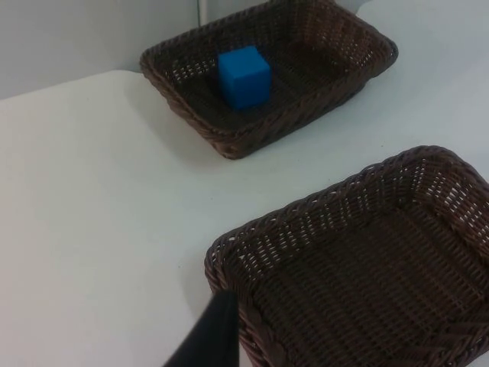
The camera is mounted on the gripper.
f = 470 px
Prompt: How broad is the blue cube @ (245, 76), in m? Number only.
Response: 0.066

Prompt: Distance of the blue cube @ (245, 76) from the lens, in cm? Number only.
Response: 56.0

